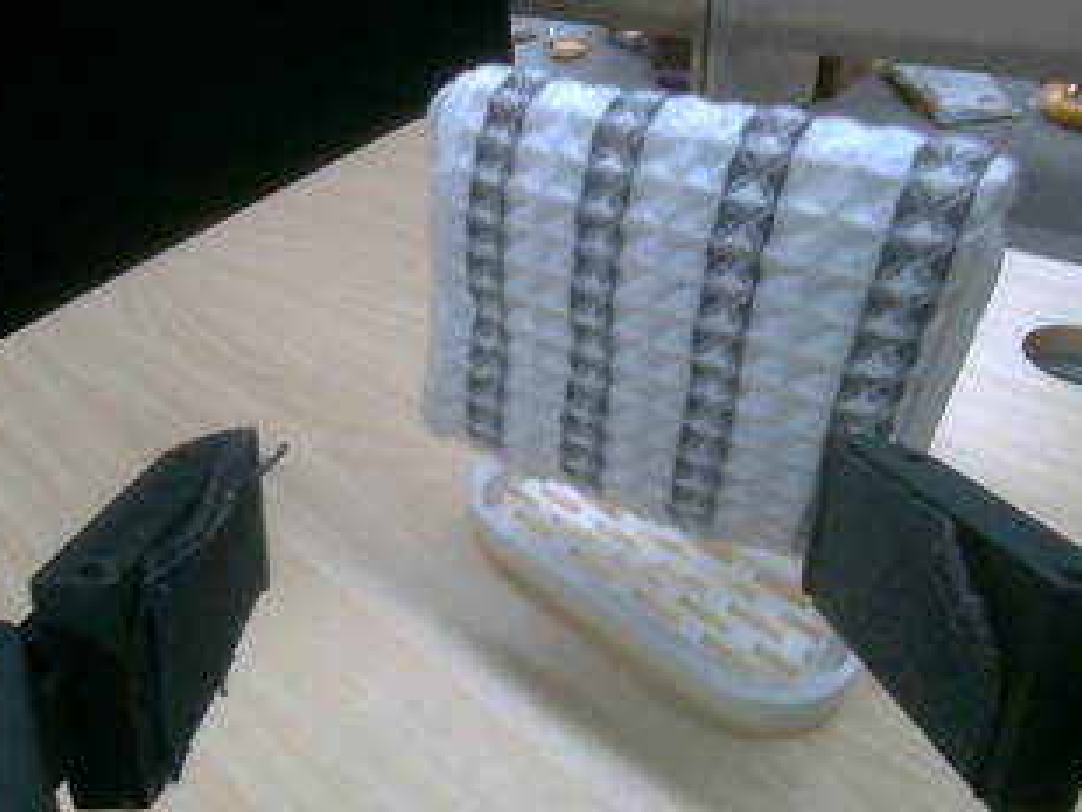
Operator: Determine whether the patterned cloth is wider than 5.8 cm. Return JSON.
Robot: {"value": true}
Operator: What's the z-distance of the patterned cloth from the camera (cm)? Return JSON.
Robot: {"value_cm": 17.7}
